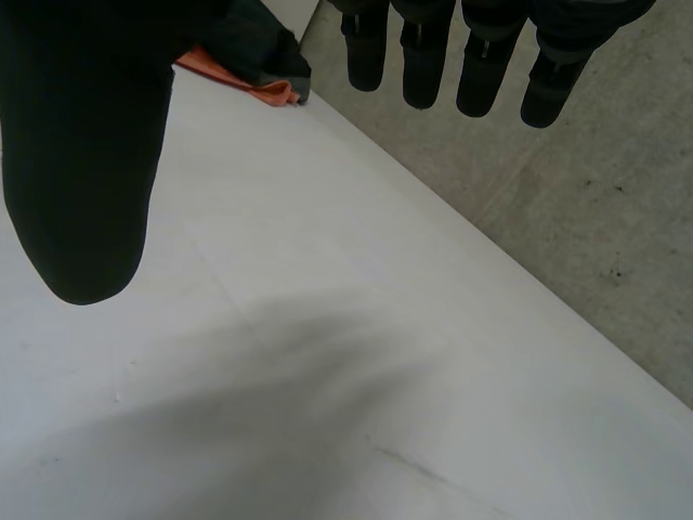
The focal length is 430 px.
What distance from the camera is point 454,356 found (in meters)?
0.32

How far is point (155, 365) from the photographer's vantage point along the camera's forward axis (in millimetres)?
183

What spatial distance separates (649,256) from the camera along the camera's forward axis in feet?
1.84

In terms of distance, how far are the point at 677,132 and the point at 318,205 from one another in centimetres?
48.1

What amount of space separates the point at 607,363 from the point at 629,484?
0.23 metres

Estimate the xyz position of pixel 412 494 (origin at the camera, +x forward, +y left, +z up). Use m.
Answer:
(0.198, -0.032, -0.111)

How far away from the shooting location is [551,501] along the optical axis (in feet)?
0.80

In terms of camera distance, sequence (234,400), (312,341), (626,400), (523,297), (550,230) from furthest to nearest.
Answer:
(550,230) > (523,297) > (626,400) > (312,341) > (234,400)

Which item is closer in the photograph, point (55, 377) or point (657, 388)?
point (55, 377)

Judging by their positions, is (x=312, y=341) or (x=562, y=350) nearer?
(x=312, y=341)

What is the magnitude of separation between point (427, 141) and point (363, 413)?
633 mm

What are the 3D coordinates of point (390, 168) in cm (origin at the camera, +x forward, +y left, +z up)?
(71.9, -8.0, 14.8)

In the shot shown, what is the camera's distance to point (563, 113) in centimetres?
62.5

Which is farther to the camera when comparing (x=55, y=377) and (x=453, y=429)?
(x=453, y=429)

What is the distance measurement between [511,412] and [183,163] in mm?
311

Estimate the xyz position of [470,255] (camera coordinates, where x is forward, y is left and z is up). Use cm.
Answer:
(55.6, -16.6, 0.2)

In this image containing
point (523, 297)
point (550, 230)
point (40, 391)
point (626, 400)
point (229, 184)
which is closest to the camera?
point (40, 391)

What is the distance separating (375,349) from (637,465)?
0.792 feet

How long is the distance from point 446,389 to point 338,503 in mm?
126

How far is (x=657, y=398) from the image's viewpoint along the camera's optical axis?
1.642 feet

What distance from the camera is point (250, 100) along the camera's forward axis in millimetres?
588

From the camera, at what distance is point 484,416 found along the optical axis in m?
0.28

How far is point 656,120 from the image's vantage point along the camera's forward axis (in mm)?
554
